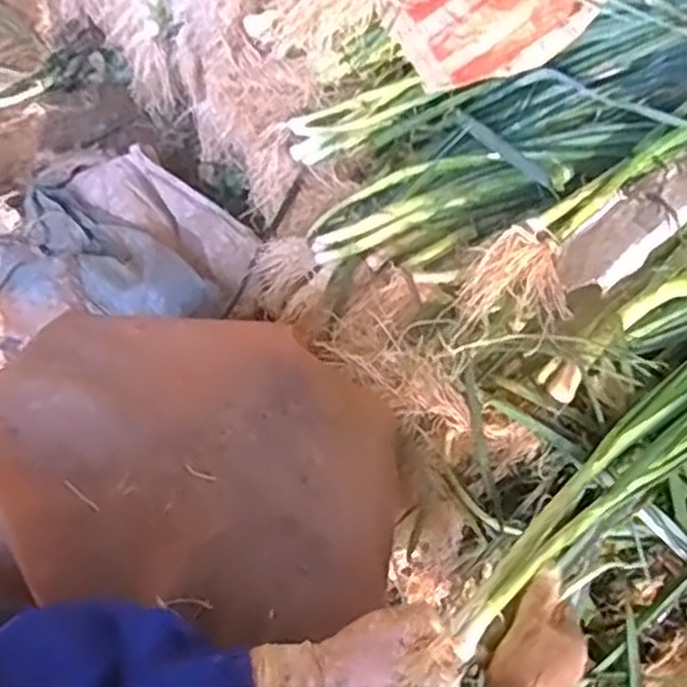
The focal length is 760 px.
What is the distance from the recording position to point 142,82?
1.015m

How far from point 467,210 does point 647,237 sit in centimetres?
17.6

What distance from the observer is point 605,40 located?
84.8 centimetres

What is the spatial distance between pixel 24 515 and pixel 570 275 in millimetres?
482

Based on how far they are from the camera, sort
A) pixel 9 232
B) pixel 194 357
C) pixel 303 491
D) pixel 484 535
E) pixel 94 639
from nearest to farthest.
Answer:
pixel 94 639 → pixel 303 491 → pixel 194 357 → pixel 484 535 → pixel 9 232

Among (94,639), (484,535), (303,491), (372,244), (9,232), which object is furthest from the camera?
(9,232)

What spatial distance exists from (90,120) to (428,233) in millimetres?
588

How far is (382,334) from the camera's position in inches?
26.53

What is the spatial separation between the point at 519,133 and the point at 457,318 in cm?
23.7

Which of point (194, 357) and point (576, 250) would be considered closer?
point (194, 357)

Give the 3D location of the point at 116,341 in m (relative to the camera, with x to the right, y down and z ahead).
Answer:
(-0.170, 0.001, 0.600)

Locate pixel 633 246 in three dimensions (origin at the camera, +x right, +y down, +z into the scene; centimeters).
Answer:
(26.1, -8.7, 67.4)

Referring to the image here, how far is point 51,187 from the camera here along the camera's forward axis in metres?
1.048

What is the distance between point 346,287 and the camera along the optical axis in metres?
0.764

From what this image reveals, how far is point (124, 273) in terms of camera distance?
94.3 cm

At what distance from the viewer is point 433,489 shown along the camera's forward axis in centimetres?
61.7

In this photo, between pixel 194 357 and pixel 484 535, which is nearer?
pixel 194 357

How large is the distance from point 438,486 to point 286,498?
0.166 m

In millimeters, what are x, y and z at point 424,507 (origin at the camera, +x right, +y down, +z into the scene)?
(67, 136, 616)

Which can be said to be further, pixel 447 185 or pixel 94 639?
pixel 447 185

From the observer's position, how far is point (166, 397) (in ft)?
1.859

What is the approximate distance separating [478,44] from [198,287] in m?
0.415

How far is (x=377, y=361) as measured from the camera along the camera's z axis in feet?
2.187
